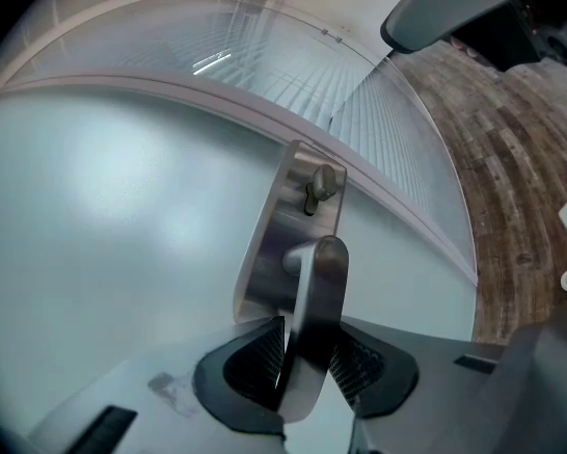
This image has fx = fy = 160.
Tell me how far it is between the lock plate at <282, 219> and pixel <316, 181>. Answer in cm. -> 4.1 centimetres
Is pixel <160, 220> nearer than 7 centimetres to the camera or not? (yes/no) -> no
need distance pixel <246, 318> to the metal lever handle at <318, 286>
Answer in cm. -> 6.4 centimetres
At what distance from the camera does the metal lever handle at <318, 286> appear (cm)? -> 8.1 centimetres
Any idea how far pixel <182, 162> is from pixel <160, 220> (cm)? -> 7.6 centimetres
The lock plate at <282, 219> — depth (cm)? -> 12.3 centimetres
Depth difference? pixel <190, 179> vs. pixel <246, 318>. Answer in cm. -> 6.6 centimetres
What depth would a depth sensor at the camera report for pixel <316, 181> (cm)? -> 12.2 centimetres
